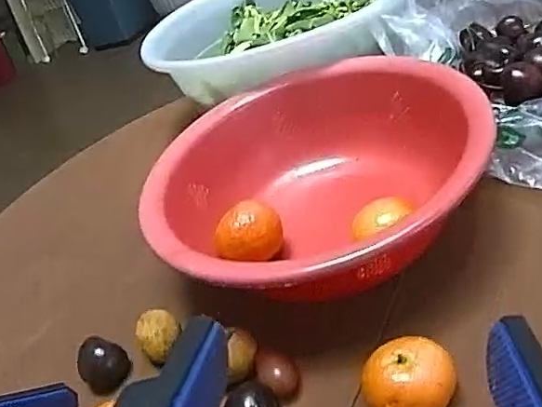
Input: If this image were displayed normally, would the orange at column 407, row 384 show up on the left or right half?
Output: right
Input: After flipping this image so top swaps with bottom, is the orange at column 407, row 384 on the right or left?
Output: right
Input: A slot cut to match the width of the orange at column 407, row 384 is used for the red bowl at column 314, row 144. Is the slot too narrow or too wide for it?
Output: too narrow
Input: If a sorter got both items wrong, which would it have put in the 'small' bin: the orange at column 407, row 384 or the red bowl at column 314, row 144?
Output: the red bowl
